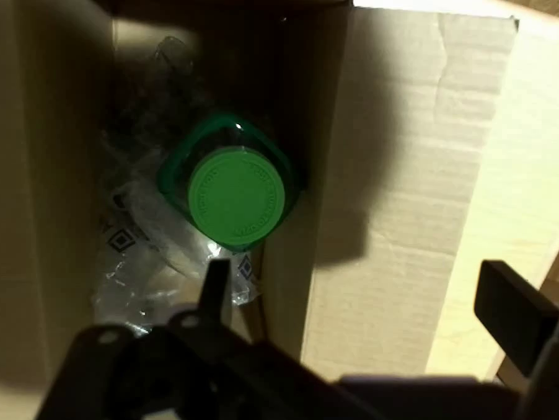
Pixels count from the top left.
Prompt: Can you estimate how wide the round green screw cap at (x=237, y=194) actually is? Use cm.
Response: Probably around 5.7 cm.

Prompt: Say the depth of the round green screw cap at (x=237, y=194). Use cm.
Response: The round green screw cap at (x=237, y=194) sits about 26.8 cm away.

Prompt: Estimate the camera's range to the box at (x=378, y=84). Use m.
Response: The box at (x=378, y=84) sits about 0.244 m away.

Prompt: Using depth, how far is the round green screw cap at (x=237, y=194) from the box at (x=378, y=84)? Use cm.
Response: Straight line: 9.9 cm.

